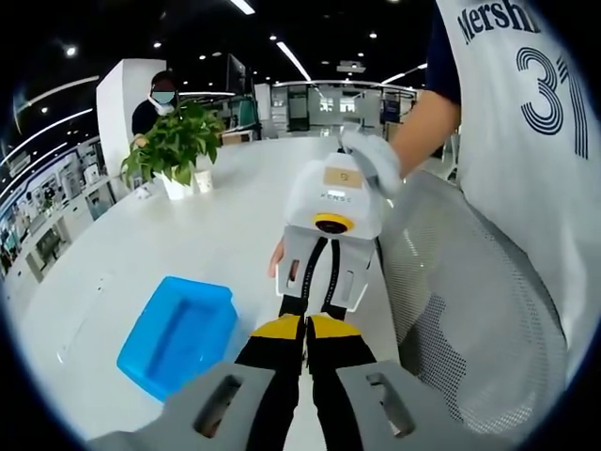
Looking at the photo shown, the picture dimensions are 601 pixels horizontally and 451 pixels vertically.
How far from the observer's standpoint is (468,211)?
0.651ft

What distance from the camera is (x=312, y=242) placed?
0.178m

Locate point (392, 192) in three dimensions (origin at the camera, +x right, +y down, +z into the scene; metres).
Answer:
(0.066, -0.026, 0.135)

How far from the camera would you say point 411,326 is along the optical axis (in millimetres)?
217

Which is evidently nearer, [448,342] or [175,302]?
[448,342]

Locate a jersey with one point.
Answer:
(526, 122)

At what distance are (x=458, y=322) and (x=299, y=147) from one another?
1228 millimetres

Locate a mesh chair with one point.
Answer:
(470, 311)

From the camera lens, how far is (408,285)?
26.2cm

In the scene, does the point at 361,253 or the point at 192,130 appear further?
the point at 192,130

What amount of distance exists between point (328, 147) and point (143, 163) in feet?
3.276

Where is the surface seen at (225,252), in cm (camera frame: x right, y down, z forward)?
(-15.3, 4.9, 36.6)

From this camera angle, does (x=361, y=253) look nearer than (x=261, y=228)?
Yes

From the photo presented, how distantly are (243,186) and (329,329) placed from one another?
0.638 metres

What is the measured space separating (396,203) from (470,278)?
0.701ft

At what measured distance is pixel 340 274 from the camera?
16.8 centimetres

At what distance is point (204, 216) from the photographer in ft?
1.612

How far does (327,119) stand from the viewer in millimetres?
5257

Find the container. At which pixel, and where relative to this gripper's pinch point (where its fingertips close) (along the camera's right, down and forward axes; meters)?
(179, 334), offset (-0.179, 0.092, 0.095)

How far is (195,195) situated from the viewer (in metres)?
0.623
